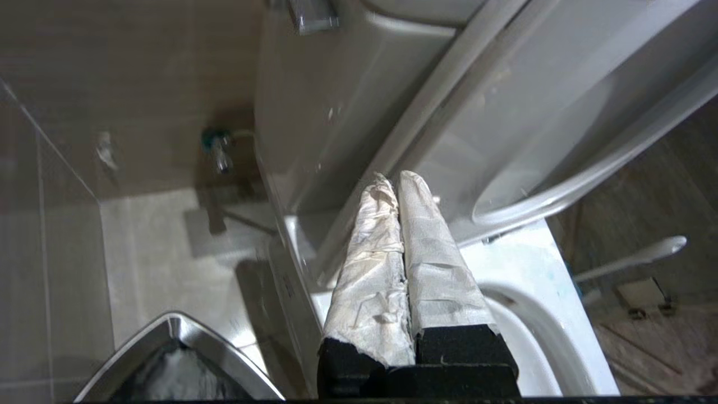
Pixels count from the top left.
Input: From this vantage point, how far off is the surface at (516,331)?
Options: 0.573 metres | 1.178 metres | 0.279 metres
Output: 0.573 metres
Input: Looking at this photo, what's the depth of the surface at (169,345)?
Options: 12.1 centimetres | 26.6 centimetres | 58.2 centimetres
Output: 58.2 centimetres
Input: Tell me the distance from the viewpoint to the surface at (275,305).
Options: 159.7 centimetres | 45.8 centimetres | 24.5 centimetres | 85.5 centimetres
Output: 85.5 centimetres
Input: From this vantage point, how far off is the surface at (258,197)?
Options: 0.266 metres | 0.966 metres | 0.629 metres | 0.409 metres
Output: 0.966 metres
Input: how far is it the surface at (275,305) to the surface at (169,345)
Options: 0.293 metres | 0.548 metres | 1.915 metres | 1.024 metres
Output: 0.293 metres
